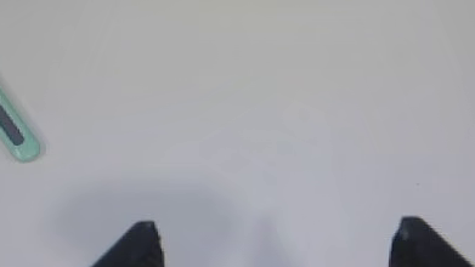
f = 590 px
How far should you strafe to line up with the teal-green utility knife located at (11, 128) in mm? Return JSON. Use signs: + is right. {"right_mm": -146}
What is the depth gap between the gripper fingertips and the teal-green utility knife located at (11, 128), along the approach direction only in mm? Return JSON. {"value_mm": 214}
